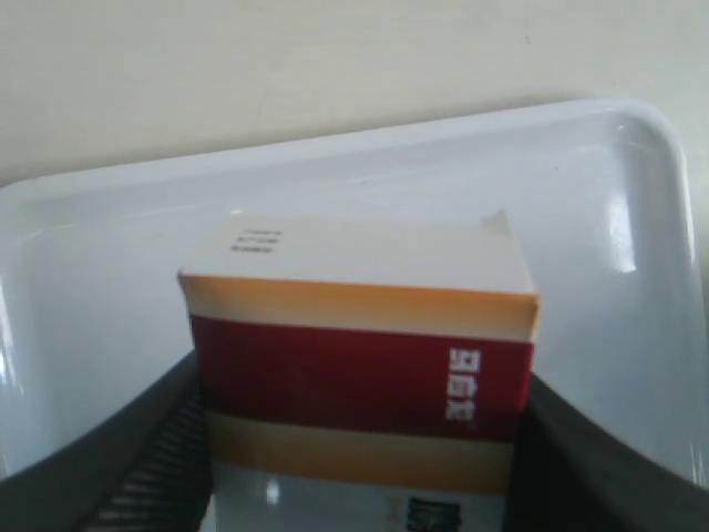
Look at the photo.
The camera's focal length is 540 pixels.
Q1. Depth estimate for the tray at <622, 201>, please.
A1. Close to 21.5 centimetres.

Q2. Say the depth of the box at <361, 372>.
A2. 8.6 centimetres, roughly.

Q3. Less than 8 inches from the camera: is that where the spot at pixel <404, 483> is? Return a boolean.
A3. true

